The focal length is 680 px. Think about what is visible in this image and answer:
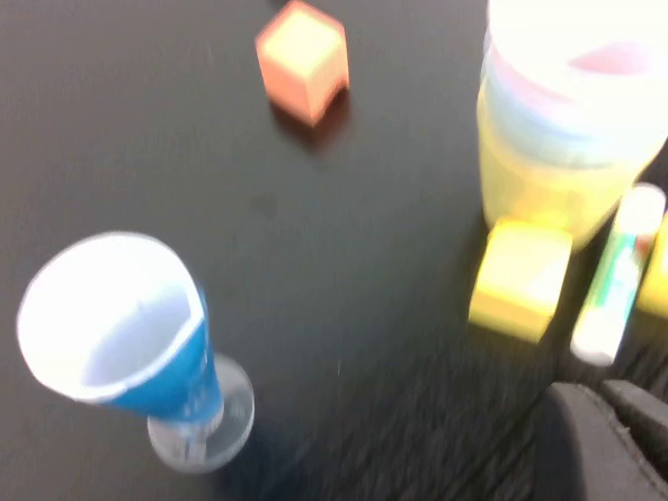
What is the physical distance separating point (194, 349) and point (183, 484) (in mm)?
122

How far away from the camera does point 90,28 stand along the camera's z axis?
18.66 inches

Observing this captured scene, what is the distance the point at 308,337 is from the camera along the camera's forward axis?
35.2 centimetres

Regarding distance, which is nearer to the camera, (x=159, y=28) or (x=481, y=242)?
(x=481, y=242)

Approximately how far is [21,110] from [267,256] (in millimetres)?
198

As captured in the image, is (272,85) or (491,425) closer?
(491,425)

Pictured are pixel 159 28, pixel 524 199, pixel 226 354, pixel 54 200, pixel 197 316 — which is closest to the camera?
pixel 197 316

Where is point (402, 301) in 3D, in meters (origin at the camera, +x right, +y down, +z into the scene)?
(0.036, 0.027, 0.358)

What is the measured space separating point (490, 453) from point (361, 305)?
0.316 feet

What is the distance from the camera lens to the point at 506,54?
0.816 feet

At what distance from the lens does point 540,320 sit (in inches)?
12.82

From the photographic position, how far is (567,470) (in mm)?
98

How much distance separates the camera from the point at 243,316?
0.36m

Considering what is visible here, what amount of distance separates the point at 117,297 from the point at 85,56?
0.888 ft

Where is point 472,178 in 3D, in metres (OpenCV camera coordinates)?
(0.079, -0.041, 0.391)

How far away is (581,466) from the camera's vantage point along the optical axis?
0.289 feet

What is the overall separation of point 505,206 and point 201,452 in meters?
0.19

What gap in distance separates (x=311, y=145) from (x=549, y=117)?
0.599ft

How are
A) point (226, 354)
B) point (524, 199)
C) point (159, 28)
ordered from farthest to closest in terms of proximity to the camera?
1. point (159, 28)
2. point (226, 354)
3. point (524, 199)

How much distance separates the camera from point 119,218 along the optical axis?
397mm

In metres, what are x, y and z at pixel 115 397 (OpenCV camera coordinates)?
(-0.067, 0.046, 0.212)

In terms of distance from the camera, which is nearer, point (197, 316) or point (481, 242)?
point (197, 316)

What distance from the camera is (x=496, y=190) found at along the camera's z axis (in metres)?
0.33
